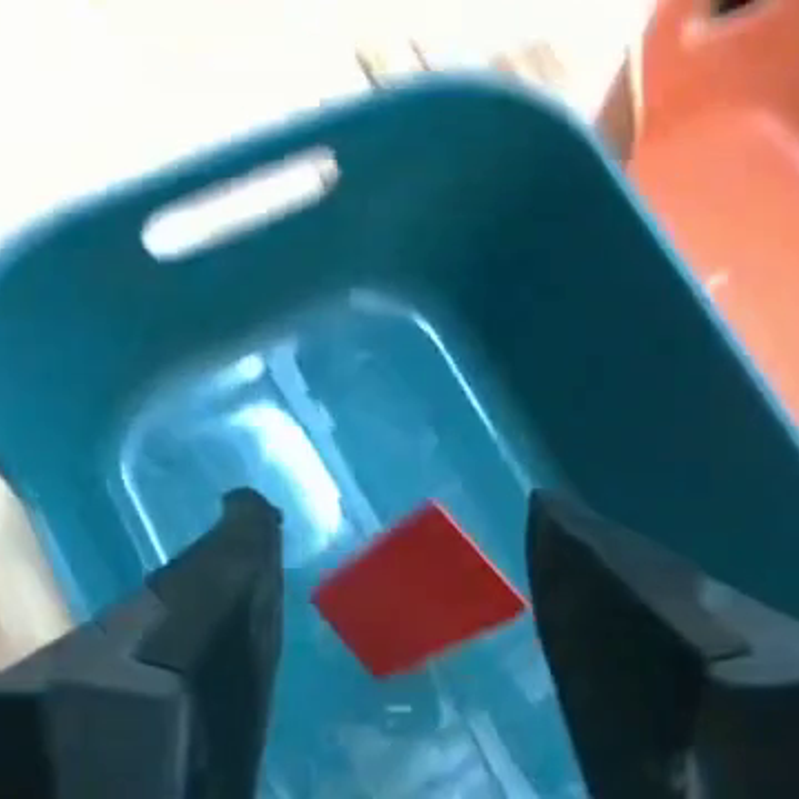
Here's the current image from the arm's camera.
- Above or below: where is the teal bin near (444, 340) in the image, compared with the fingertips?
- above
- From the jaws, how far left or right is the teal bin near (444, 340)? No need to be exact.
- 23 mm to the right
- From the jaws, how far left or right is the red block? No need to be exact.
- 9 mm to the right
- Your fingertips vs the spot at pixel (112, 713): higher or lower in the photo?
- higher
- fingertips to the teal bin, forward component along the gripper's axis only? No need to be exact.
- 119 mm
